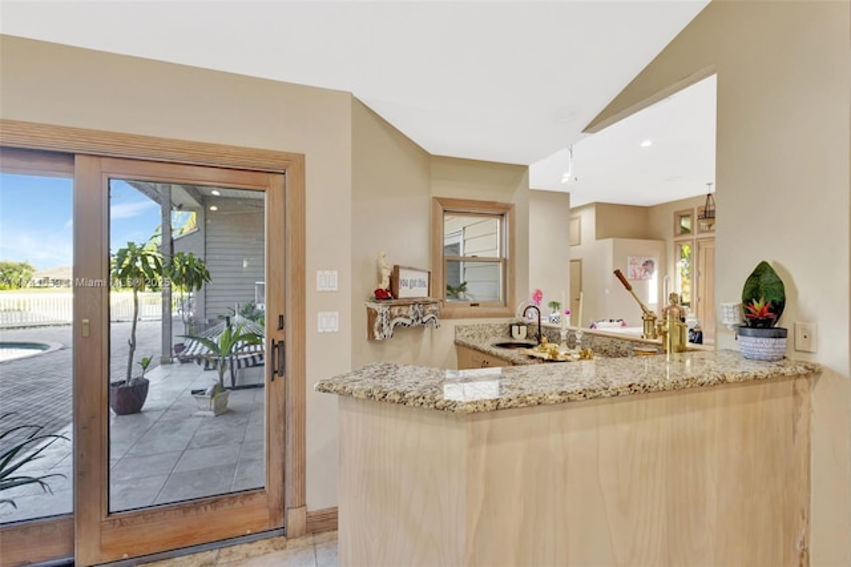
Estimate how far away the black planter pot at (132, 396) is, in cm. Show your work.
Endpoints: (109, 394), (147, 394)
Actual size ≈ 20.4 cm
Apparent size = 147 - 109 = 38 px
Focal length ≈ 370 px
Depth = focal length × actual size / apparent size = 370 × 20.4 / 38 = 198.6 cm
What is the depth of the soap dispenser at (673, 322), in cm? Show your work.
Endpoints: (672, 292), (674, 352)
Actual size ≈ 29.8 cm
Apparent size = √((674 - 672)² + (352 - 292)²) = 60 px
Depth = focal length × actual size / apparent size = 370 × 29.8 / 60 = 183.8 cm
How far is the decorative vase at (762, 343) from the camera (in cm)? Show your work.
Endpoints: (737, 342), (787, 342)
Actual size ≈ 19.5 cm
Apparent size = 787 - 737 = 50 px
Depth = focal length × actual size / apparent size = 370 × 19.5 / 50 = 144.3 cm
